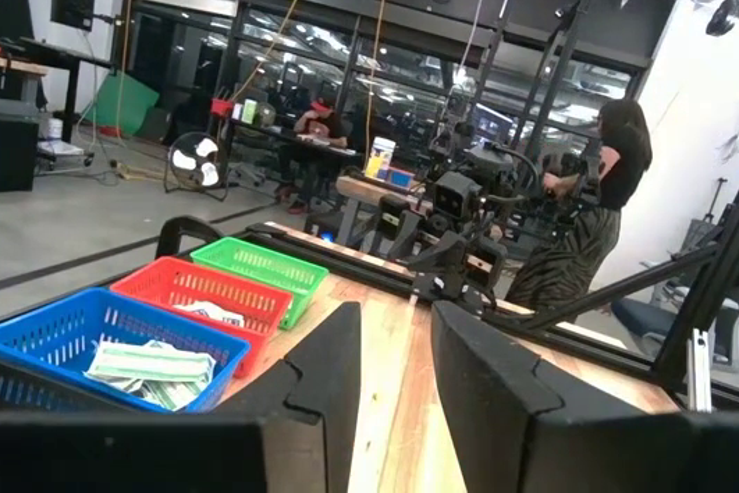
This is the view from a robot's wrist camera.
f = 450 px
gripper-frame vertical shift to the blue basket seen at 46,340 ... 133 mm down.
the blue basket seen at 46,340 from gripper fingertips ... 353 mm.
